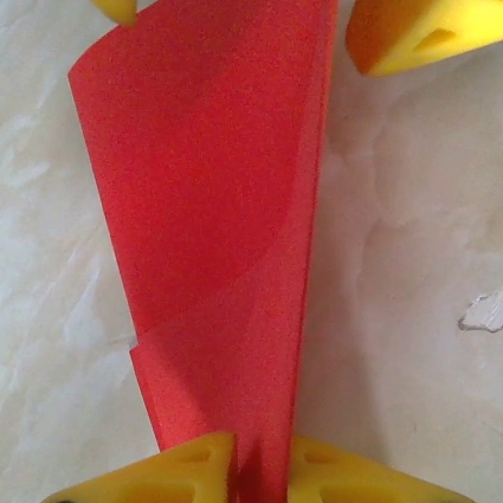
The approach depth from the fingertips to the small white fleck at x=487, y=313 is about 0.012 m.
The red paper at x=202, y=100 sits 0.099 m from the gripper's fingertips.
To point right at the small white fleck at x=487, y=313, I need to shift 0.046 m right and 0.027 m up.
